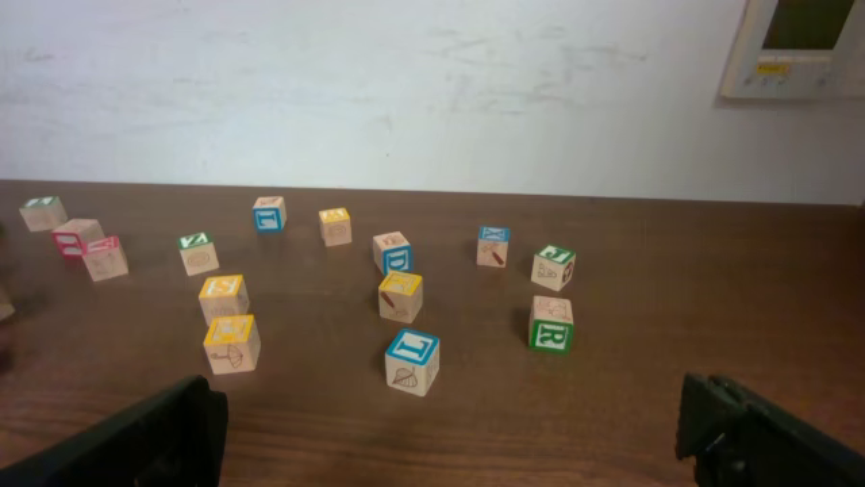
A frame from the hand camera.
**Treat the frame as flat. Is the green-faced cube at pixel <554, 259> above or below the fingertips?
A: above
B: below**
A

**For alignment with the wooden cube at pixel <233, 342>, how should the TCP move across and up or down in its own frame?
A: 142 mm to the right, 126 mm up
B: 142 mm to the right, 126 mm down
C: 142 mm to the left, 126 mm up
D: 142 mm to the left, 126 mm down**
D

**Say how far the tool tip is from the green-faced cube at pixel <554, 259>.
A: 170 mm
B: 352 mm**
B

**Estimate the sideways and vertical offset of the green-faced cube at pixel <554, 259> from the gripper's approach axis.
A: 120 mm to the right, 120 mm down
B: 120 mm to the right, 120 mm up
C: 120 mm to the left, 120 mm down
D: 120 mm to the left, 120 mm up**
A

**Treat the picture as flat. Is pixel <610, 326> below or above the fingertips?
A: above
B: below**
A

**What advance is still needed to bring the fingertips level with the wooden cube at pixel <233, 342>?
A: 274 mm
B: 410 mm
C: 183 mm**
C

